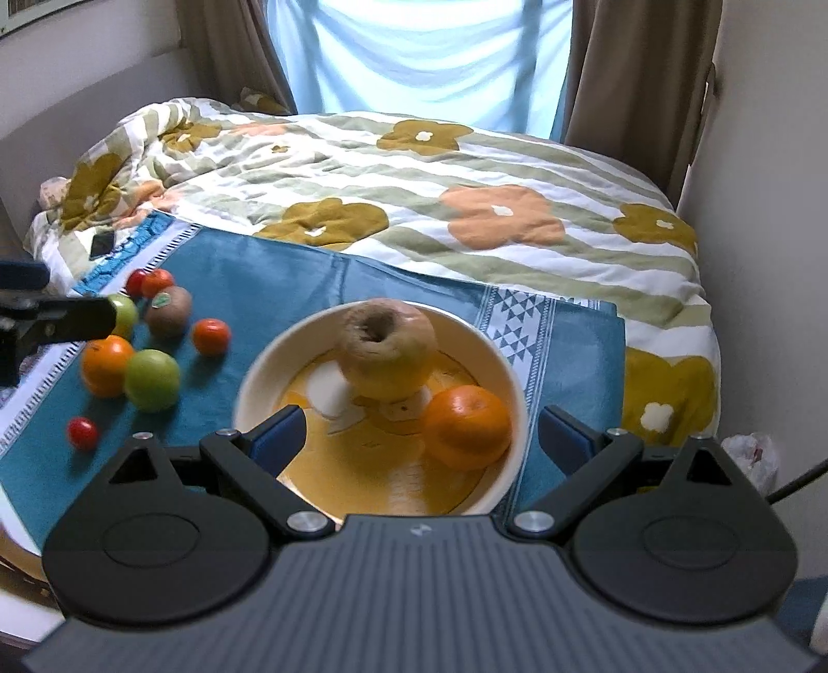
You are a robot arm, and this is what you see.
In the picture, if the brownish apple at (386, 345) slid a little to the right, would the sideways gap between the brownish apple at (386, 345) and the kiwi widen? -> yes
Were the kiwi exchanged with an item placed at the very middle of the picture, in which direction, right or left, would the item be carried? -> left
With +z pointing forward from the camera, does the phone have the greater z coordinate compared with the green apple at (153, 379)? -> yes
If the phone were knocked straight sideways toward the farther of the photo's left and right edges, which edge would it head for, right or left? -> right
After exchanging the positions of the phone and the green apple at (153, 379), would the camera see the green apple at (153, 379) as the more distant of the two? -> yes
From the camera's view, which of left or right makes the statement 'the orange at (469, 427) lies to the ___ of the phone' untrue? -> left
